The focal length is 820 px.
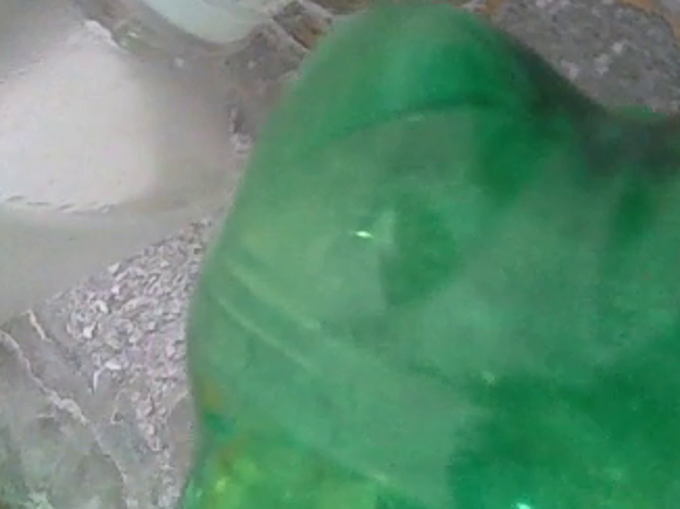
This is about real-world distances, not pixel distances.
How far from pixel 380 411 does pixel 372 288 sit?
0.40 inches

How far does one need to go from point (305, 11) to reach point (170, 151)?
0.103 ft

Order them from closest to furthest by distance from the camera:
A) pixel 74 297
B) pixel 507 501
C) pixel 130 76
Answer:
pixel 507 501 < pixel 130 76 < pixel 74 297

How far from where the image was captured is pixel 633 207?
2.73 inches

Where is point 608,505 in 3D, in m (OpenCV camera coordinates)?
(0.020, 0.019, 0.059)

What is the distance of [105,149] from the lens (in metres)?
0.100

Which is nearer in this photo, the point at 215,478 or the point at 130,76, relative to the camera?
the point at 215,478

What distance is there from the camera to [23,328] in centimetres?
15.7

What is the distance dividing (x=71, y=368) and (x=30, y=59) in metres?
0.074

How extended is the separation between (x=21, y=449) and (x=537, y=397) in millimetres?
124

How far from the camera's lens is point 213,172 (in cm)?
12.1

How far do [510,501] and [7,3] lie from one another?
7.2 centimetres

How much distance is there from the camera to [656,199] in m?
0.070

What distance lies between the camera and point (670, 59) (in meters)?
0.095

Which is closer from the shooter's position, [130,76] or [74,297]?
[130,76]

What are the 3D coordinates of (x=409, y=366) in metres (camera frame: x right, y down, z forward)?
(0.006, 0.009, 0.065)

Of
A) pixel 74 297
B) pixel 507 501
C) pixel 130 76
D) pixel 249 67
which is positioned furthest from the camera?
pixel 74 297

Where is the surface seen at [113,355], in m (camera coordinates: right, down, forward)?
(-0.039, 0.017, 0.144)

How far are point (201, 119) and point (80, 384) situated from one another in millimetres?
60

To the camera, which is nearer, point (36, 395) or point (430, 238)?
point (430, 238)

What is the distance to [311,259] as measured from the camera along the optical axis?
70mm

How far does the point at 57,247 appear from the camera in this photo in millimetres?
113

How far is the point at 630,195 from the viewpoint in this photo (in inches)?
2.78
